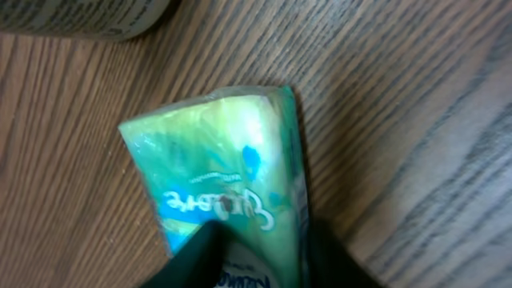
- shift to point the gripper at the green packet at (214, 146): left by 11 mm, up by 38 mm
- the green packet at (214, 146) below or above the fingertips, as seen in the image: above
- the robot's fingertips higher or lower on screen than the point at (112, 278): higher
